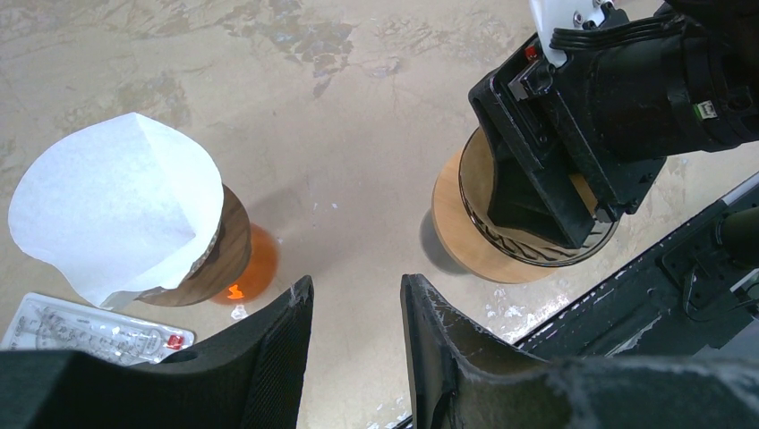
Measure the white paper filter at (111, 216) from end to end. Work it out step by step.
Real size ≈ 9.2 cm
Endpoints: (65, 276), (177, 132)
Size in the image = √((177 − 65)² + (276 − 132)²) = 182 px
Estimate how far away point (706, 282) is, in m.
0.435
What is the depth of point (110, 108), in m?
0.446
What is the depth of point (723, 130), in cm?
14.0
